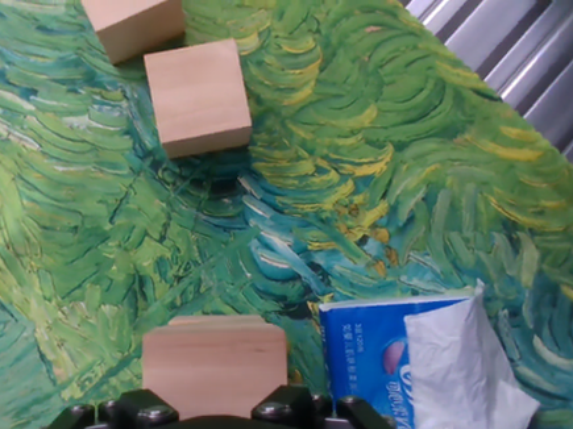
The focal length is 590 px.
If the blue packet @ column 362, row 324 should be pushed toward the light tan block @ column 196, row 83, do the fingers go on its right or left side in the camera image?
right
If the blue packet @ column 362, row 324 were turned to face the light tan block @ column 196, row 83, would it be facing to the right or left in the photo?
left
If the photo is rotated 90 degrees clockwise, which ends up farther left: the blue packet @ column 362, row 324 or the light tan block @ column 196, row 83?
the blue packet
Picture a shutter sliding down over the image from the top. Which gets covered first: the blue packet @ column 362, row 324 or the light tan block @ column 196, row 83?
the light tan block
